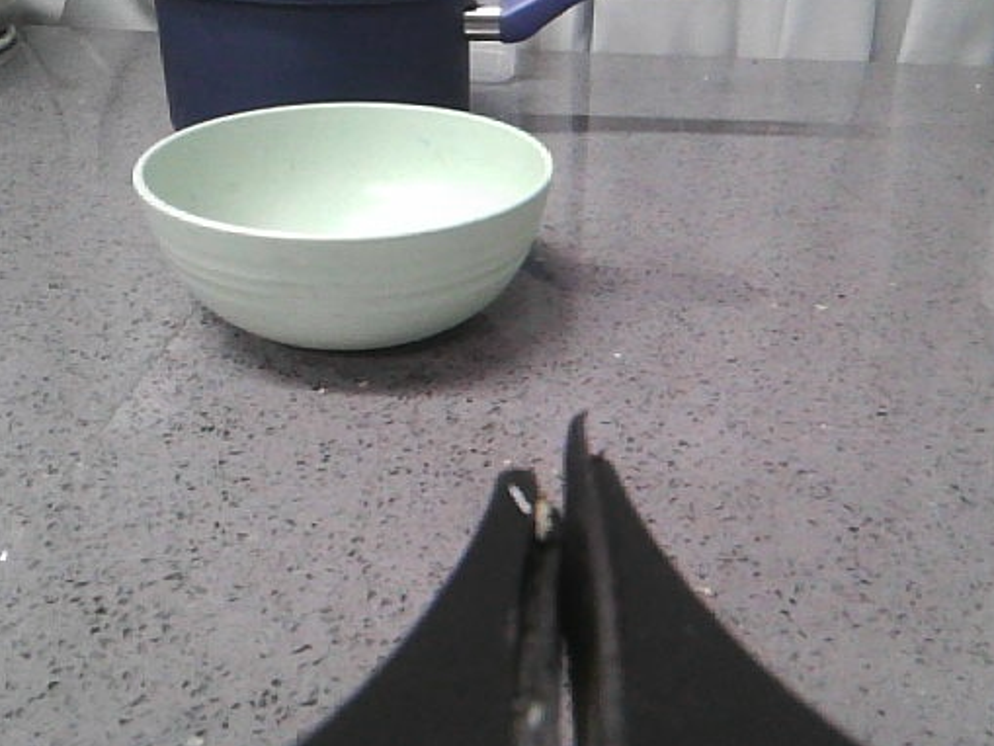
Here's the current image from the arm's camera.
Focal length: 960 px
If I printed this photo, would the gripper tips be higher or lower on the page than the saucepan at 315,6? The gripper tips are lower in the photo.
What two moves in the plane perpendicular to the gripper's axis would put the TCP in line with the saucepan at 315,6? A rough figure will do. It's 11 cm left and 3 cm up.
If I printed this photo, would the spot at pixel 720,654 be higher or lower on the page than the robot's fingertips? In the photo, the spot at pixel 720,654 appears lower than the robot's fingertips.
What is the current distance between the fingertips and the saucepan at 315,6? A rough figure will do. About 36 cm from the saucepan at 315,6.
